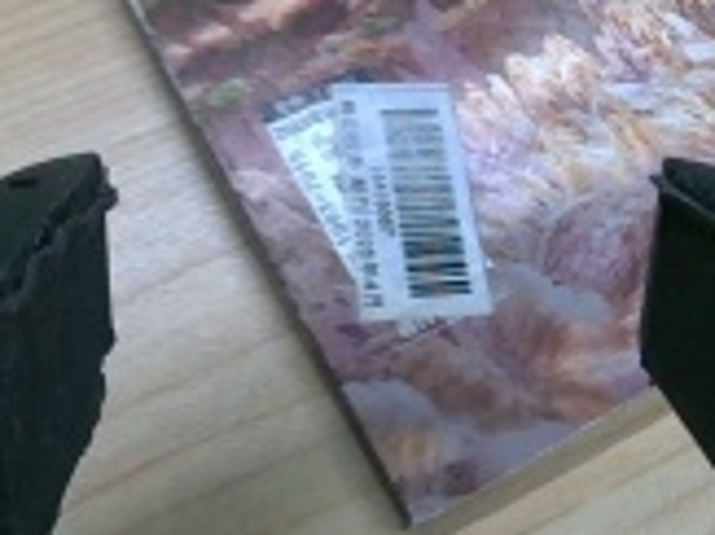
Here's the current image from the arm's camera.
Query: What's the camera depth reading for the barcode sticker located at [410, 195] (inches)? Round it. Use a full sentence.
Result: From the viewpoint of this photo, the barcode sticker located at [410, 195] is 6 in away.
Query: Judging from the image, how far is point [511, 103] from point [489, 396] (inches)? Round it. Use a full sentence.
Result: Between point [511, 103] and point [489, 396], the distance is 2 in.
Query: Is it more than 10 in from the camera to point [142, 361]?
Result: no
Query: Can you tell if point [511, 103] is closer to the camera than point [454, 467]?
Result: no
Query: Find the real distance, not the image one, between point [454, 467] and point [300, 10]. I need it in inches. Round it. Use a full sentence.
Result: In the real scene, point [454, 467] and point [300, 10] are separated by 3 in, point to point.
Query: How far away does point [489, 396] sit from the point where this was shot (inches)? Round it. Use a full sentence.
Result: The estimated depth of point [489, 396] from the camera is 5 in.
